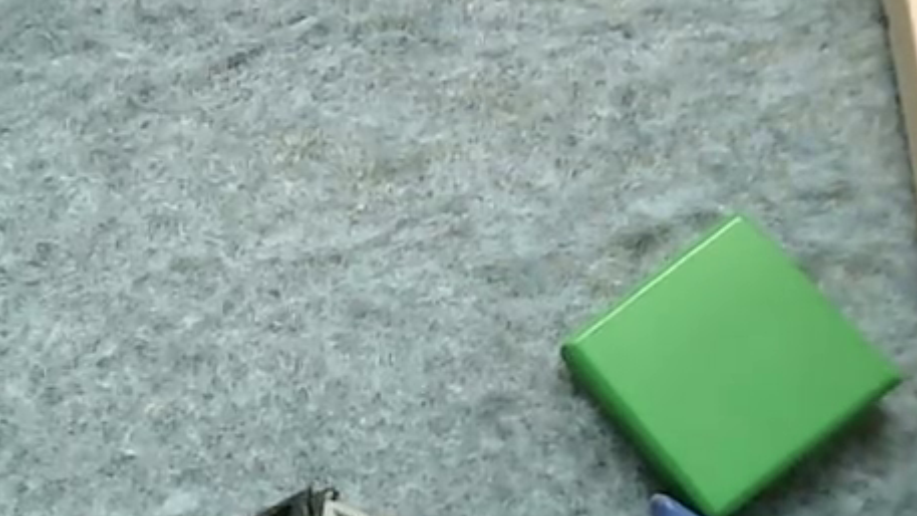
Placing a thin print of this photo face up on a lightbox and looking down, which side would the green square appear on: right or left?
right
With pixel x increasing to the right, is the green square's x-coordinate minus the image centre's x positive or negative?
positive
